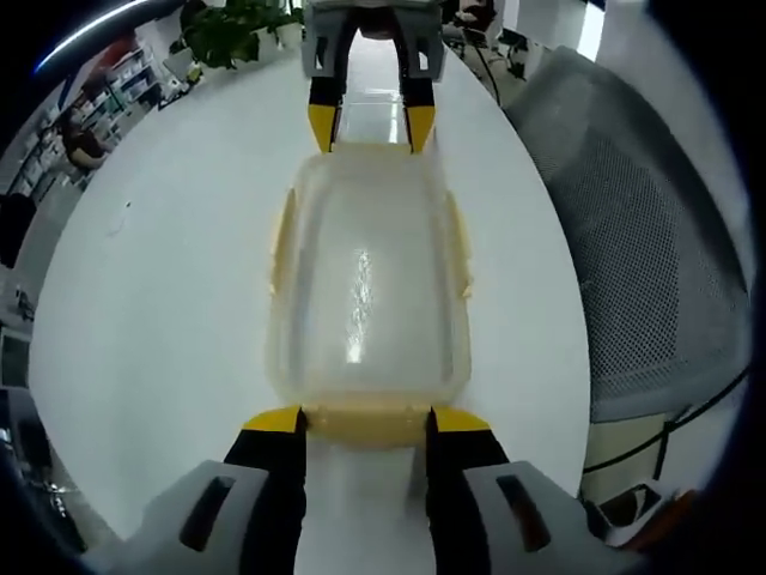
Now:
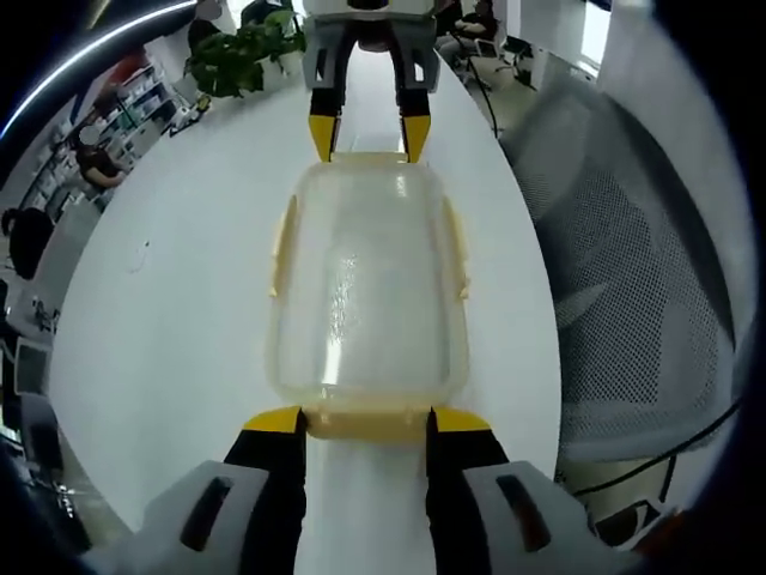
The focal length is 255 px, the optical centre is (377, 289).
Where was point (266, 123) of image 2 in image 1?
[260, 92]
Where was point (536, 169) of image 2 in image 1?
[540, 141]
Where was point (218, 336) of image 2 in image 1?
[196, 294]
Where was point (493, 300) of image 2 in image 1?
[510, 254]
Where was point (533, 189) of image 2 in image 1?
[536, 160]
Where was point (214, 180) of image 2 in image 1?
[204, 142]
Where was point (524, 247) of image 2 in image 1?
[534, 208]
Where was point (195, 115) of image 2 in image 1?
[186, 87]
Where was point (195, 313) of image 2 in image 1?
[172, 271]
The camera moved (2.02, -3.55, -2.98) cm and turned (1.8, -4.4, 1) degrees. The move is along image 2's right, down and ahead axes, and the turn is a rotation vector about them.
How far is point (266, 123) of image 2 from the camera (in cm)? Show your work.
Same point in image 1: (260, 92)
Lens distortion: too large to triangulate
Depth ≈ 42.7 cm
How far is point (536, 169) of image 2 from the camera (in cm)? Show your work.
Same point in image 1: (540, 141)
Lens distortion: too large to triangulate
Depth ≈ 27.1 cm
